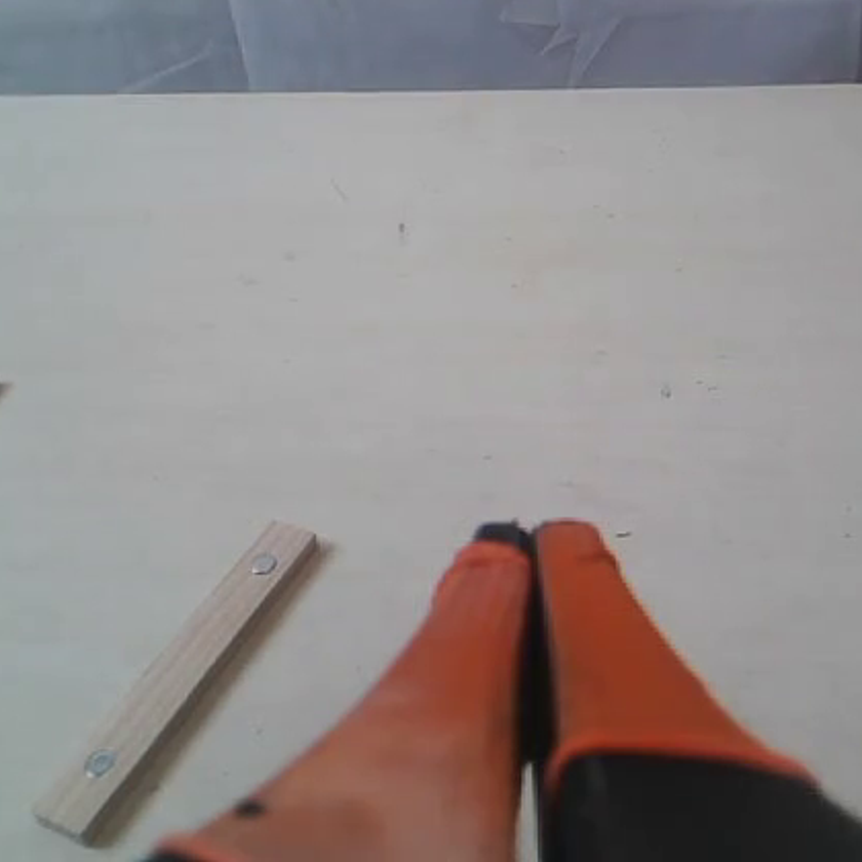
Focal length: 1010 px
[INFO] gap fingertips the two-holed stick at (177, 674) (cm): 22.6
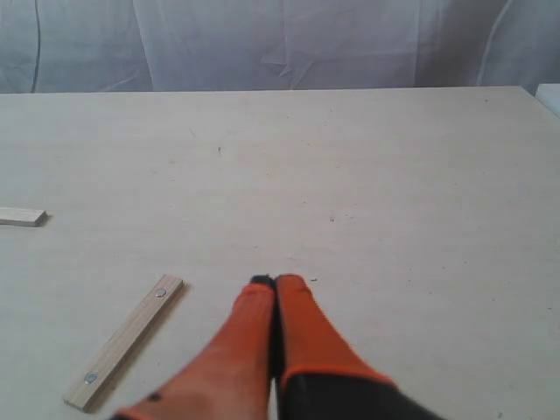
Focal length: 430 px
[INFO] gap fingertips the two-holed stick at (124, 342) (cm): 22.4
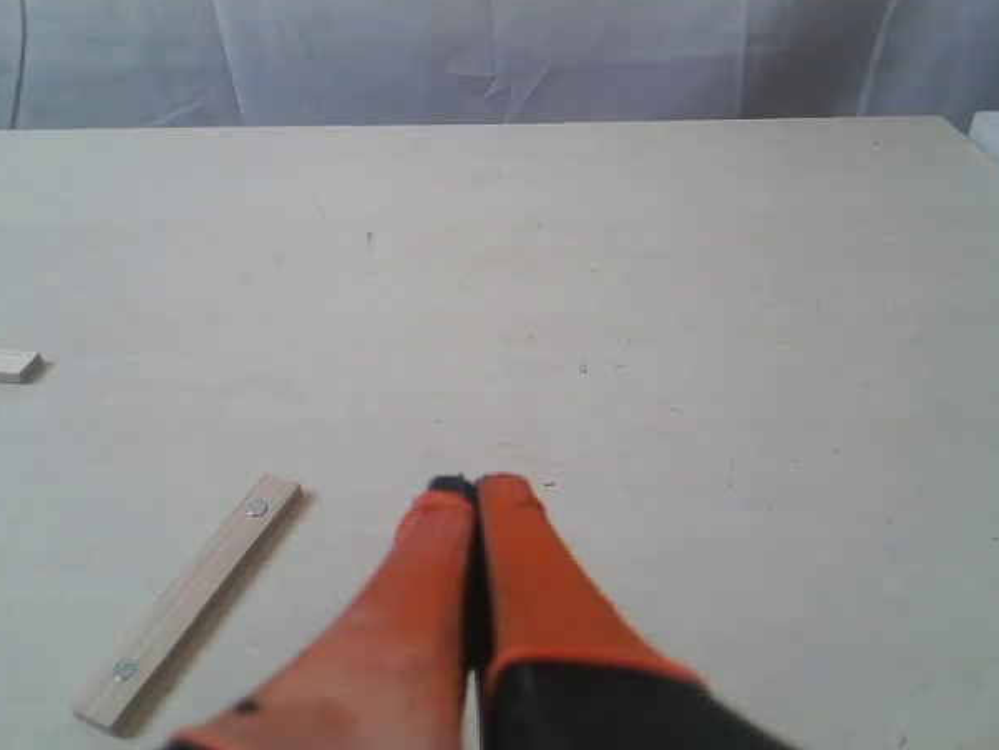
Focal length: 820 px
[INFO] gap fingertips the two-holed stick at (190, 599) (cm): 22.5
